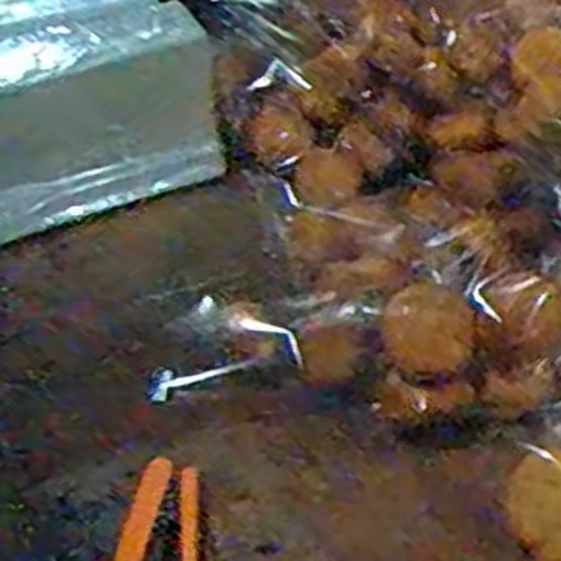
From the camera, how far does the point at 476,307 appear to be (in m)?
0.582

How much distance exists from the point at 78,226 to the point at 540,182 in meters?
0.332

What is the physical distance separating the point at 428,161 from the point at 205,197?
0.169 meters

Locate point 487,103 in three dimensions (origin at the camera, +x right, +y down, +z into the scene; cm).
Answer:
(15.1, -12.9, 77.0)

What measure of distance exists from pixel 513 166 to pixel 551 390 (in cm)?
16.6

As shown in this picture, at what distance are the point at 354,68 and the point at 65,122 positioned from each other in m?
0.212

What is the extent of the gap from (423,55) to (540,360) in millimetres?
276

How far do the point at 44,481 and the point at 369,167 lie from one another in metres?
0.350

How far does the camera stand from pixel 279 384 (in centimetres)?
61.7

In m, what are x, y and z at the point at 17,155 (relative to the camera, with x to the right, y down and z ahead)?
(-0.190, -0.090, 0.772)

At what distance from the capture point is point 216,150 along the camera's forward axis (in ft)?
2.640

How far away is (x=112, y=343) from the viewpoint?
0.653m

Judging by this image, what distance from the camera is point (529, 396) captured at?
59.2 centimetres

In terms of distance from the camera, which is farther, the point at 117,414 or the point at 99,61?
the point at 99,61

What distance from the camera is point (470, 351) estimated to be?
0.588 m

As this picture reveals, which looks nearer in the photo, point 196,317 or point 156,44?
point 196,317

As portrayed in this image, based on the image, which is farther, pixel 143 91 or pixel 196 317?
pixel 143 91

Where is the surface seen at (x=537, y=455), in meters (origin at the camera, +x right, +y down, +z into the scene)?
(0.132, 0.090, 0.546)

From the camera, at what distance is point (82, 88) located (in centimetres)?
75.9

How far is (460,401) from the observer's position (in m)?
0.594

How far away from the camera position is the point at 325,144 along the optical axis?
0.790 meters
